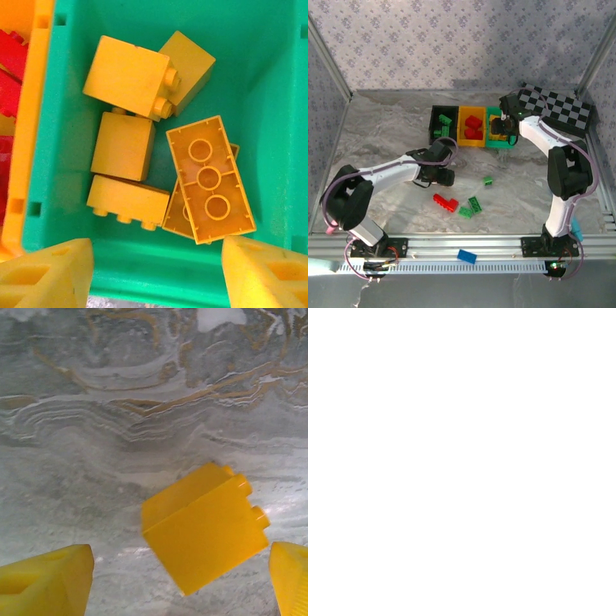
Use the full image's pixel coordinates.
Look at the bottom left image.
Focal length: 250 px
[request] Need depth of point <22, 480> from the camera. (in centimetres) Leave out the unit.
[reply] 11.5
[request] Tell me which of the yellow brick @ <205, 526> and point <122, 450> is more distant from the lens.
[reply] point <122, 450>
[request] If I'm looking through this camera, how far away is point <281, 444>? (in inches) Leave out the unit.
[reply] 4.6
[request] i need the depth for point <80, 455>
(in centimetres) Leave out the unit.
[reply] 11.4
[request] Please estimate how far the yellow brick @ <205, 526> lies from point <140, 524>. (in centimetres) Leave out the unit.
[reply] 4.1
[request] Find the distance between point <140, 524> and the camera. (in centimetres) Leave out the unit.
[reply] 12.1
